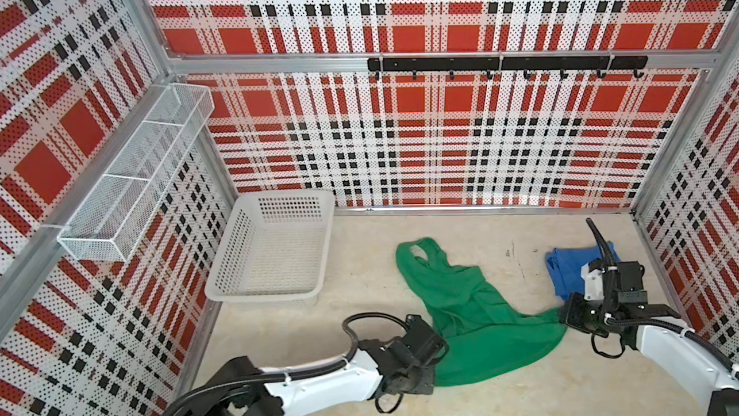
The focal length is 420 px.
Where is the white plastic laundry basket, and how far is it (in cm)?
(273, 246), 115.2 cm
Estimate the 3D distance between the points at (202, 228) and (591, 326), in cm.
95.6
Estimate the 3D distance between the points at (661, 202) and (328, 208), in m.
0.920
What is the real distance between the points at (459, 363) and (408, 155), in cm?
56.8
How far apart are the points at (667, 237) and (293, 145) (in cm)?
104.3
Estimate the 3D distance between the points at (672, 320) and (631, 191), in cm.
71.5
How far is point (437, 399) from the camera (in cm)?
88.8
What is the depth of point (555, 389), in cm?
90.4
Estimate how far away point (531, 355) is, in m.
0.923
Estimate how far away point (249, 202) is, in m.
1.142
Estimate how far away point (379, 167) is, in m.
1.177
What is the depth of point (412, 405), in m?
0.878
